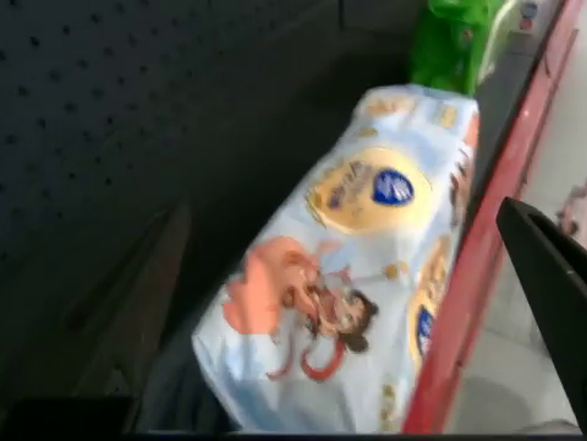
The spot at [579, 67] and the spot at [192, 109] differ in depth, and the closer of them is the spot at [192, 109].
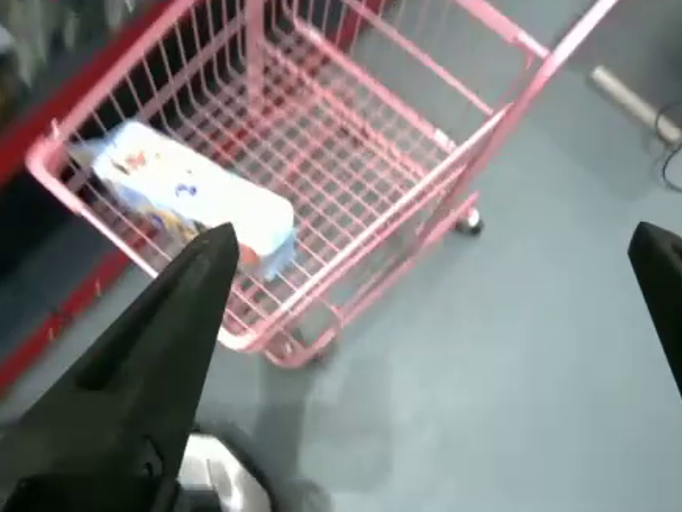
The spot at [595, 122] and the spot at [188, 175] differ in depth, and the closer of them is the spot at [188, 175].
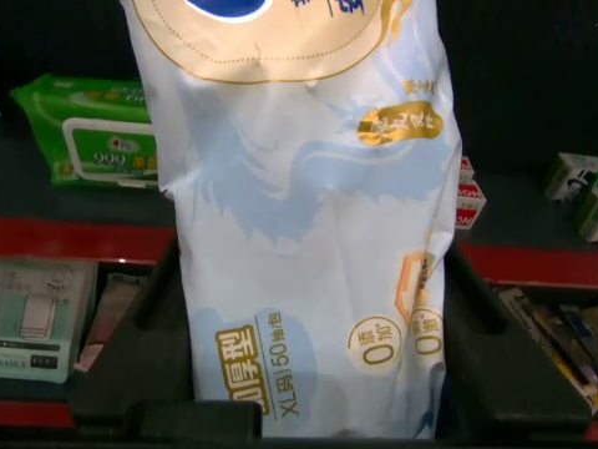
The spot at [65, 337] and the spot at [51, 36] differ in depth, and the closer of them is the spot at [51, 36].
